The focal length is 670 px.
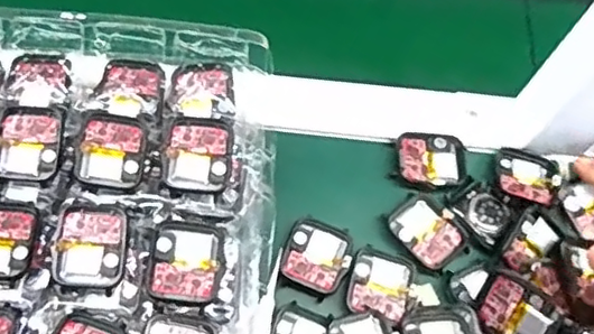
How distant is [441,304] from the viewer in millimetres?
406

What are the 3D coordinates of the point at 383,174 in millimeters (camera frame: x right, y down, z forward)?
(53, 4, 445)

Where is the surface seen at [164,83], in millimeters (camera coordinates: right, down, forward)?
(-81, -50, 392)

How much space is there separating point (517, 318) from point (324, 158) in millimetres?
145

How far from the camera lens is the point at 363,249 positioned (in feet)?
1.370

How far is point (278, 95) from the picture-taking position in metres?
0.452

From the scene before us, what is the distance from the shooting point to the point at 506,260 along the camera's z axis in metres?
0.419

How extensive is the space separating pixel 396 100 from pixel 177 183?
0.600ft

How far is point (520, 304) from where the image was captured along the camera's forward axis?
1.273 feet

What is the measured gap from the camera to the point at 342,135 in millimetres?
452

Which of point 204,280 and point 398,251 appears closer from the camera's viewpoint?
point 204,280

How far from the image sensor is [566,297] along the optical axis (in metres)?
0.411

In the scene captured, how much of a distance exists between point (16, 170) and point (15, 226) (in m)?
0.034

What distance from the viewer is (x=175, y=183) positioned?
355mm

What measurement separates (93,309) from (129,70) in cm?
14.6

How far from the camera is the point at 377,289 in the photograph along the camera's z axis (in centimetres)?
40.6

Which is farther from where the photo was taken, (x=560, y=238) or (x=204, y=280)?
(x=560, y=238)

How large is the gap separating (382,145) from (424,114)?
38 mm

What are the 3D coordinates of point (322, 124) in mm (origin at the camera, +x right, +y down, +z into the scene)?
(14, -28, 450)

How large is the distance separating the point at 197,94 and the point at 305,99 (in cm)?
9.1
